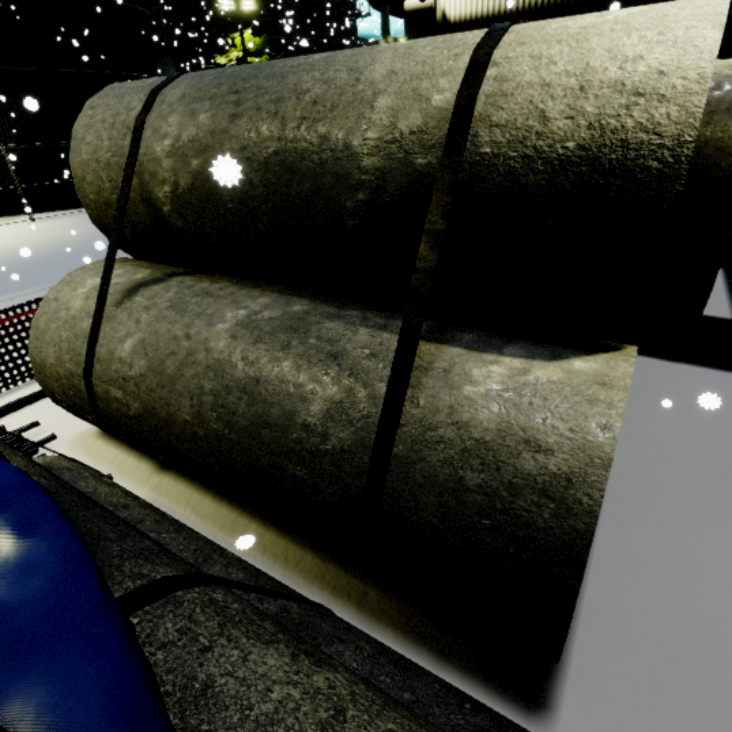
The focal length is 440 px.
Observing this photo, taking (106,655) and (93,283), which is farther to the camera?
(93,283)

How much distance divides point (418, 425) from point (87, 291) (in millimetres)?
3858

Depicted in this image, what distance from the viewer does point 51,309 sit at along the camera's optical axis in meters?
4.61

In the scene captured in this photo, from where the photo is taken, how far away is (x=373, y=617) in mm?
3207

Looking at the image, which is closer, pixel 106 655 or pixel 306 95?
pixel 106 655

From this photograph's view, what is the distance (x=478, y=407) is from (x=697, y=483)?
10.6 ft

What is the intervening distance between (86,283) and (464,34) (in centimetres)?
418

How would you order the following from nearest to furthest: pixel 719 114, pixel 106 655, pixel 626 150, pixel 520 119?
pixel 106 655, pixel 626 150, pixel 520 119, pixel 719 114

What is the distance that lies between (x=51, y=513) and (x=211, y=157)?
296 cm

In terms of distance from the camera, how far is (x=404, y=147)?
2687mm

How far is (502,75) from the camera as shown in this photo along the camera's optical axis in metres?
2.43

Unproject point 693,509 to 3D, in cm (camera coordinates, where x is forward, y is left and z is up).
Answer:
(386, -298, -130)

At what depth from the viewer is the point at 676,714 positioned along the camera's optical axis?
8.37 ft

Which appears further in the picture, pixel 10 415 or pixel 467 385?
pixel 10 415

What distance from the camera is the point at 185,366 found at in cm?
349

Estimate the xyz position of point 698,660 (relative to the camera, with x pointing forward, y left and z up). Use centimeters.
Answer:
(280, -220, -194)

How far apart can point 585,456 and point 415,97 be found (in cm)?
230

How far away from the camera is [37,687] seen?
1078 millimetres

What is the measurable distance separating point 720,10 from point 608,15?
527 millimetres

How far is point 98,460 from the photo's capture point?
5.00 metres

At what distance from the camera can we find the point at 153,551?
6.01 feet

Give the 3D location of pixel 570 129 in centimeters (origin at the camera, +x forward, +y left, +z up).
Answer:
(221, -106, 122)

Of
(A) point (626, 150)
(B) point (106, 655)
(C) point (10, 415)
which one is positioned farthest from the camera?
(C) point (10, 415)
